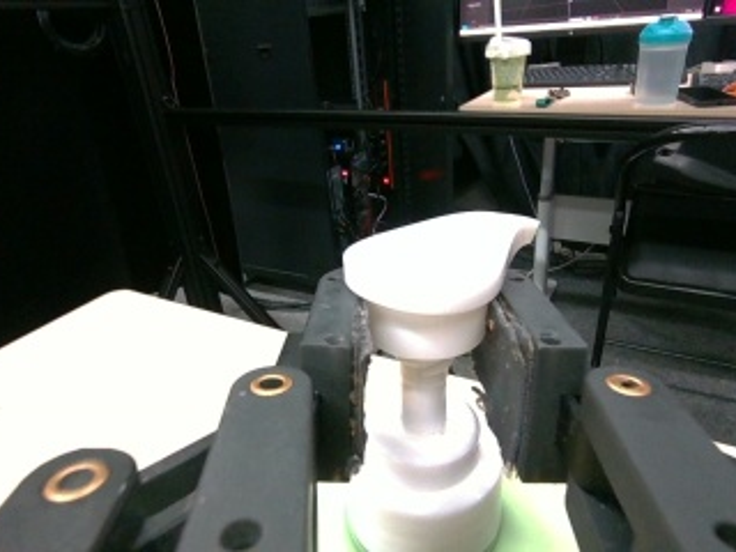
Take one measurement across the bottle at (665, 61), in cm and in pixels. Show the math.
Real size ≈ 8.2 cm
Edge pixels: (638, 59), (683, 63)
Apparent size = √((683 - 638)² + (63 - 59)²) = 45 px
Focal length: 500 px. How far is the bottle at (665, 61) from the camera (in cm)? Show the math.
Depth = focal length × real size / apparent size = 500 × 8.2 / 45 = 91.1 cm
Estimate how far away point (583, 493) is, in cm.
7.2
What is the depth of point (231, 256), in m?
1.70
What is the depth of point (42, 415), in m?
0.47
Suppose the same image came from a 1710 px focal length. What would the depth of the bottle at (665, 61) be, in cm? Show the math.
Depth = focal length × real size / apparent size = 1710 × 8.2 / 45 = 311.6 cm
